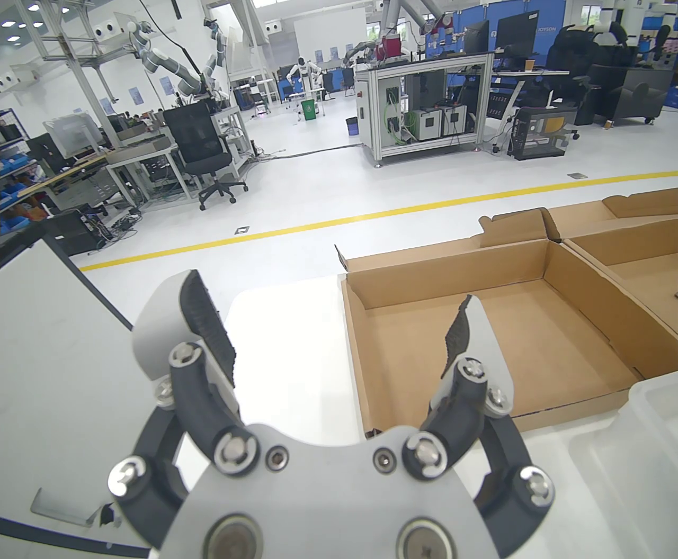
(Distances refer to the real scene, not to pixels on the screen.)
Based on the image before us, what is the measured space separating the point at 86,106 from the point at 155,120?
47.52 inches

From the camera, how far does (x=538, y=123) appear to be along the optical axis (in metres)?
2.325

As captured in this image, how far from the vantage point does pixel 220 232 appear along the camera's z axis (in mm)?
2347

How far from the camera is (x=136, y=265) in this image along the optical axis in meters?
2.155

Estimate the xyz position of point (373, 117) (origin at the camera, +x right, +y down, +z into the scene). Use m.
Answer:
(0.456, -1.737, 2.609)

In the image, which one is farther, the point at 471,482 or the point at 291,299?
the point at 291,299

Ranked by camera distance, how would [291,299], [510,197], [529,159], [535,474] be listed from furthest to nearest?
[529,159], [510,197], [291,299], [535,474]

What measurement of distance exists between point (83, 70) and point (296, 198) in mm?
3551

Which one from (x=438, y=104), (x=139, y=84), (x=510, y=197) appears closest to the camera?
(x=510, y=197)

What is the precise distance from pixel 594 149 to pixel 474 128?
48.48 inches

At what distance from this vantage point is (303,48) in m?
5.115

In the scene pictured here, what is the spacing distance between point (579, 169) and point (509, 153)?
67.4cm

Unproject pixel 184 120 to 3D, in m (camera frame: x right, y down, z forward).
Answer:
(-1.544, -1.718, 2.580)

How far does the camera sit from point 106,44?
276.0 centimetres

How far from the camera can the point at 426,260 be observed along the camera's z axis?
0.378 metres

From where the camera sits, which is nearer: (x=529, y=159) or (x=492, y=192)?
(x=492, y=192)

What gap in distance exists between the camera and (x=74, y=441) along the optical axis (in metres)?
0.339

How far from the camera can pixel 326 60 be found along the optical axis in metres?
5.233

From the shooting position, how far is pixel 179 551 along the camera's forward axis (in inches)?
1.72

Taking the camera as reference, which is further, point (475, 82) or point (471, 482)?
point (475, 82)

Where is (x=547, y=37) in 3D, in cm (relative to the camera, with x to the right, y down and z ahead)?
(220.4, -248.6, 222.6)

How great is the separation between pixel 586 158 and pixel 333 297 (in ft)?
10.856

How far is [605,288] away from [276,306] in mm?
464
